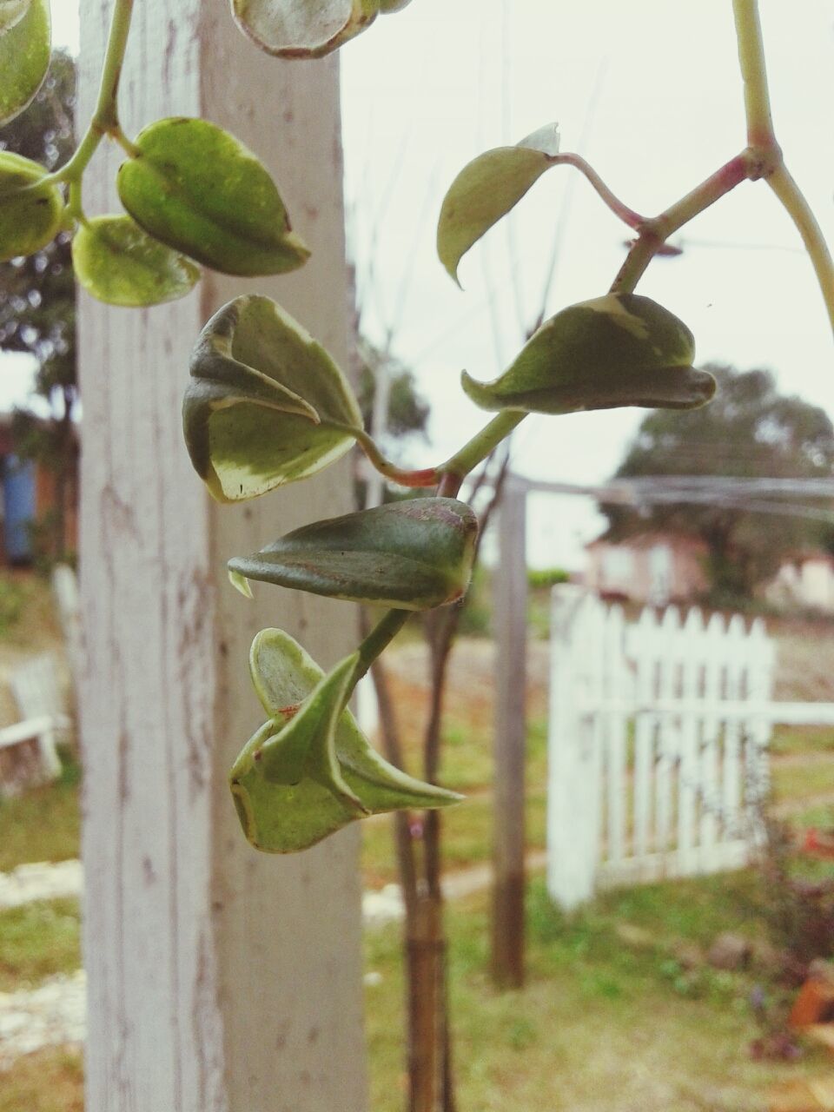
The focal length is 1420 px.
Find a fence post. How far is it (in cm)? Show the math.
Location: (570, 755)
Edge pixels: (570, 584), (572, 909)
Apparent span = √((572 − 570)² + (909 − 584)²) = 325 px
True span ≈ 114.4 cm
Distance from the camera = focal length × true span ÷ apparent span = 1420 × 114.4 ÷ 325 = 499.8 cm
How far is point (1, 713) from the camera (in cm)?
362.4
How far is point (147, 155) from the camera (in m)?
1.81
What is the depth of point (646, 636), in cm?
496.0
